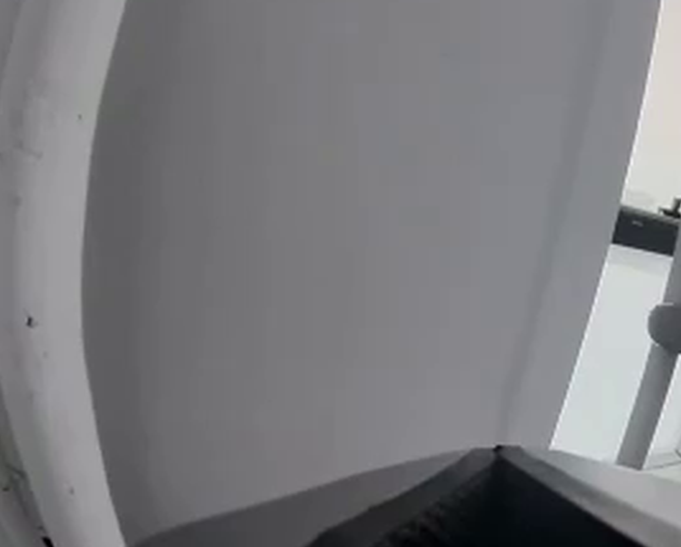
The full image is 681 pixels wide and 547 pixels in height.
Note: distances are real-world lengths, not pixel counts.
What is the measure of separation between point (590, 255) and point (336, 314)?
0.38 meters

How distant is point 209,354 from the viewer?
0.55 metres

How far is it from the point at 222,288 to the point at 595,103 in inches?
22.27

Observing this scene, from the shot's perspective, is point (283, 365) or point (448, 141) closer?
point (448, 141)

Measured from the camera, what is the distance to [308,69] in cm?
44.6

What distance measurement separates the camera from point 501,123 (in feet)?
1.46

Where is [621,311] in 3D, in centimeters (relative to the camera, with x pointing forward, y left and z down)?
(83.2, -72.8, 11.5)

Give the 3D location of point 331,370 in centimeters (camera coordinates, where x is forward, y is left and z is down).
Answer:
(55.1, 1.5, 13.5)

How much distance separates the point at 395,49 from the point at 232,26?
7.88 inches

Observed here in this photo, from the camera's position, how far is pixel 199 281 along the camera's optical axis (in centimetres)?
52.3

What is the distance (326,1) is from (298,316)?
0.40 metres

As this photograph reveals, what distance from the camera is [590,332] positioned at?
85.2cm

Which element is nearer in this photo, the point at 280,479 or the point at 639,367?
the point at 280,479

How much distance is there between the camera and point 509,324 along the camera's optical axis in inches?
20.42

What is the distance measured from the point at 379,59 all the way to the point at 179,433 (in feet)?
1.95

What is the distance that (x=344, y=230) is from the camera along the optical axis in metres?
0.50

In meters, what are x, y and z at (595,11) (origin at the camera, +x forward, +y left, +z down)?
(0.384, -0.326, -0.375)

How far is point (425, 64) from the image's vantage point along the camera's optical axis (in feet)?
1.42

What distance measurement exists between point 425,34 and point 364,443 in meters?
0.59

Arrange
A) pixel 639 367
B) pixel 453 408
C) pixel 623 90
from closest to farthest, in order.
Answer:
pixel 623 90 → pixel 453 408 → pixel 639 367

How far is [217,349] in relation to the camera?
54.9 cm

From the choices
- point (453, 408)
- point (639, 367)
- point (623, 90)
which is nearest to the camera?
point (623, 90)
